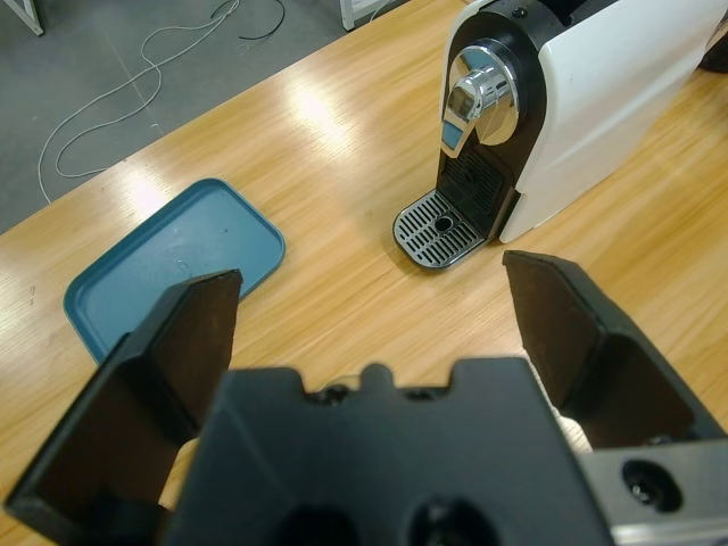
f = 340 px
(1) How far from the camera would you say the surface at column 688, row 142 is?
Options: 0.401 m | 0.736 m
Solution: 0.401 m
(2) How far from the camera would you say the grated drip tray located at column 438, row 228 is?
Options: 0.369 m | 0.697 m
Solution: 0.369 m
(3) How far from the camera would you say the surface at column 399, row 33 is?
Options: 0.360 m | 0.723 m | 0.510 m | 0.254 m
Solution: 0.510 m
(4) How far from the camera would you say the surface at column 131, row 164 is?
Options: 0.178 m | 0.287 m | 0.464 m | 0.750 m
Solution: 0.464 m
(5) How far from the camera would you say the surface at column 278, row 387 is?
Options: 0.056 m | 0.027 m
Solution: 0.056 m
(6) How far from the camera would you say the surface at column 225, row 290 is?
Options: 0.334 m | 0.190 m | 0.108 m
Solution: 0.108 m
